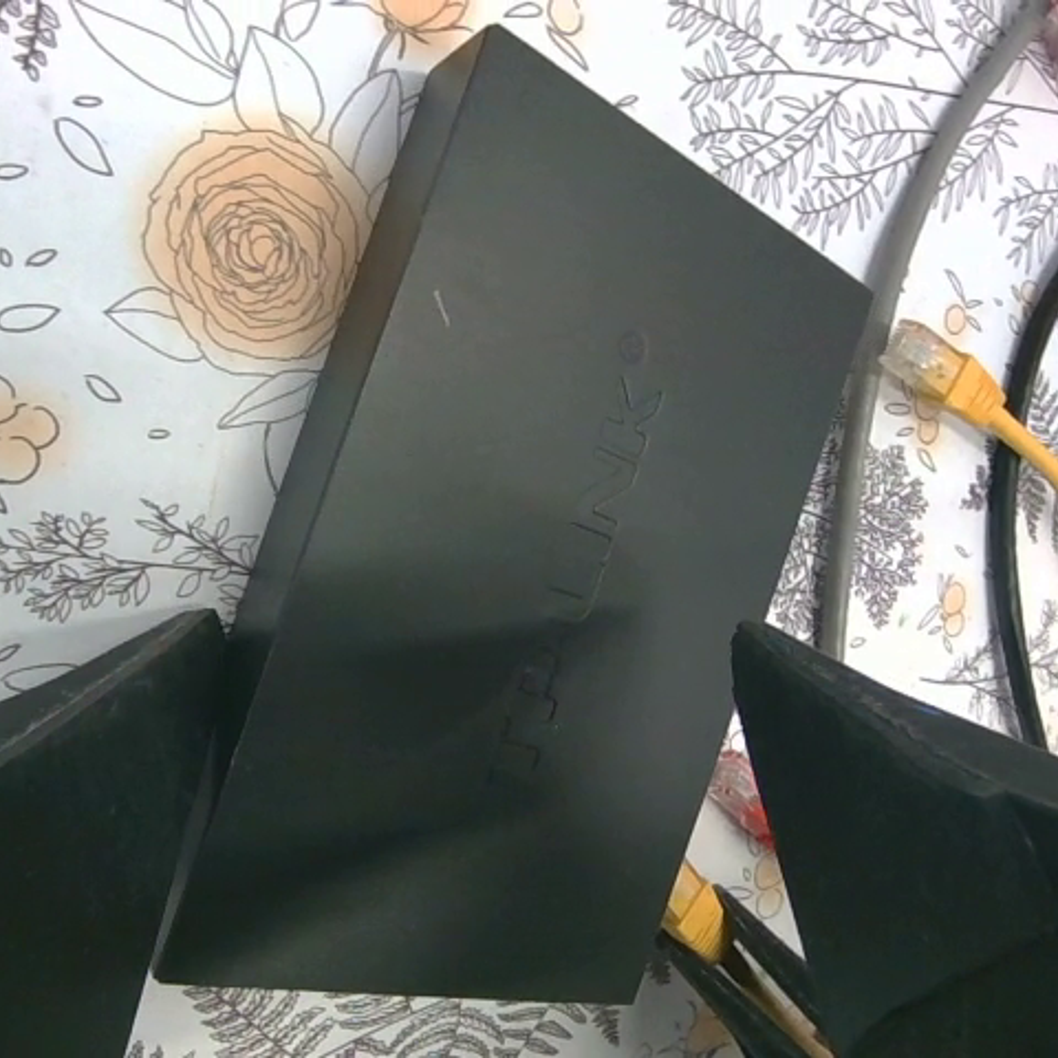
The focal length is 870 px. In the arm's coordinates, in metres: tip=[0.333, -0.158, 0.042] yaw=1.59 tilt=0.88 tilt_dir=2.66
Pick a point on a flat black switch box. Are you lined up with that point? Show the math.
Flat black switch box: at (547, 508)
Going straight down, the gripper lands at: (477, 641)
Gap right in the picture ~ 0.012 m
Gap up in the picture ~ 0.023 m
Picture right, in the arm's axes = (cos(yaw), sin(yaw)) = (cos(1.59), sin(1.59)) = (-0.019, 1.000)
Picture up, in the arm's axes = (-sin(yaw), cos(yaw)) = (-1.000, -0.019)
Move = gap right * picture right + gap up * picture up = 0.012 * (-0.019, 1.000) + 0.023 * (-1.000, -0.019) = (-0.023, 0.012) m
New position = tip + move = (0.333, -0.158) + (-0.023, 0.012) = (0.310, -0.146) m
Length of the move = sqrt((-0.023)**2 + 0.012**2) = 0.026 m
Lined up (within 0.02 m)? 0.026 >= 0.02, so no
